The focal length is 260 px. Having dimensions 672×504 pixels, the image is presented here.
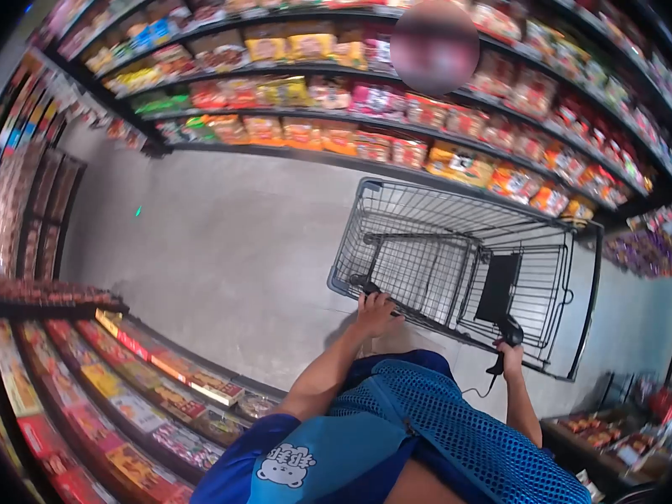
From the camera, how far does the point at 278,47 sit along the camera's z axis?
2.311ft

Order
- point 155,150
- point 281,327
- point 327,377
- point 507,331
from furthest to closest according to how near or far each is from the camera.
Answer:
point 155,150, point 281,327, point 507,331, point 327,377

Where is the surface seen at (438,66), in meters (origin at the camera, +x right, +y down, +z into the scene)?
(0.334, -0.605, 0.629)

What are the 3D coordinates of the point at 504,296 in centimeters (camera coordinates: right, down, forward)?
(58.4, 15.6, 74.7)

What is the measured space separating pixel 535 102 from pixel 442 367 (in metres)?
0.930

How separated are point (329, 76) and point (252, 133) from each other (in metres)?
0.690

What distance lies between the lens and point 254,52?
2.459 ft

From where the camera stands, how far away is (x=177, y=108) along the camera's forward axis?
44.19 inches

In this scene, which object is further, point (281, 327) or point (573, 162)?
point (281, 327)

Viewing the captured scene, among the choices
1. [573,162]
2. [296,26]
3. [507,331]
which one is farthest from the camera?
[573,162]

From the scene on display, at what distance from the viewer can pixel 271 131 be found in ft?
4.317

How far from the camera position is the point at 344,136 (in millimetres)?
1262

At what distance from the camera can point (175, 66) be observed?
79.3cm

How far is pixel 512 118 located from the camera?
0.751m

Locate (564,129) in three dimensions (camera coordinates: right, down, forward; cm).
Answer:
(88.2, -46.9, 60.5)

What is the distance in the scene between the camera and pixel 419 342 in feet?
2.063

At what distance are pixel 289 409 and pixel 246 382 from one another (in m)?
1.225

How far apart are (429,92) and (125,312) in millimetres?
2301

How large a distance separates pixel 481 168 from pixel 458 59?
0.742 meters

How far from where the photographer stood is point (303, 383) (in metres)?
0.388

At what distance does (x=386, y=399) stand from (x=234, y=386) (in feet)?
4.066

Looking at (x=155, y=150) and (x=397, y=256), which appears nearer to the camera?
(x=397, y=256)
